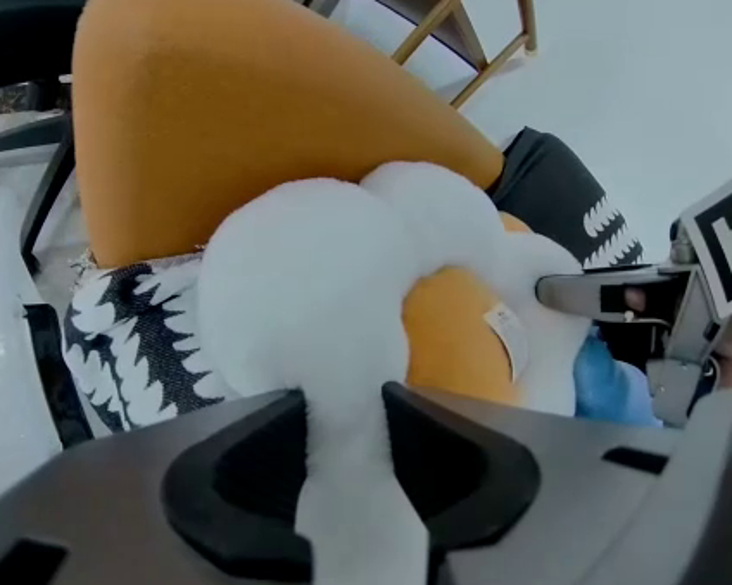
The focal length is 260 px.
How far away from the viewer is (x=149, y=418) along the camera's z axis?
0.420 feet

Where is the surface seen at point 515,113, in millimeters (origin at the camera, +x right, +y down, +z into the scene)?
(345, -386, 459)

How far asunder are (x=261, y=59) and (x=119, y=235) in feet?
0.418

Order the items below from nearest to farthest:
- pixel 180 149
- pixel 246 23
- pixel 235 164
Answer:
1. pixel 246 23
2. pixel 180 149
3. pixel 235 164

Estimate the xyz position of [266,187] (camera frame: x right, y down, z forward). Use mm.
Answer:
(-63, -66, 148)

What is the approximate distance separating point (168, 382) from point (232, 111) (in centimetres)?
15.8

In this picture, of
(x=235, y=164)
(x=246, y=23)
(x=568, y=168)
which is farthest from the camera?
(x=568, y=168)

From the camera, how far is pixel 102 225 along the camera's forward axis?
0.105m

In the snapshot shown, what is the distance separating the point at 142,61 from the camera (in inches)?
2.10

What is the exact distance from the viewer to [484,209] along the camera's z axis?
190mm

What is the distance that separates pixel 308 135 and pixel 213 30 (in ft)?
0.250

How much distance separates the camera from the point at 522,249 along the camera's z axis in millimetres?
222

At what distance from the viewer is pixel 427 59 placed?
516 mm

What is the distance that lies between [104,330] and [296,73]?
20.4 centimetres

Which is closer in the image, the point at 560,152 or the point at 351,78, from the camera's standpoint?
the point at 351,78

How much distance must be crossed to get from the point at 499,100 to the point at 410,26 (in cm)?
34.4

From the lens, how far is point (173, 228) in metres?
0.132

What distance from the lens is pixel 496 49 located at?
16.40 inches

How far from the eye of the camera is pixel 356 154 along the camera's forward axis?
0.169m

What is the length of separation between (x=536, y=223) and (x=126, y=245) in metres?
0.570

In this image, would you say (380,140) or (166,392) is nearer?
(166,392)

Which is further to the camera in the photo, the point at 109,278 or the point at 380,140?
the point at 380,140

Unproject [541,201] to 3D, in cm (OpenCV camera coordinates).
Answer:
(33.2, -16.0, 42.3)
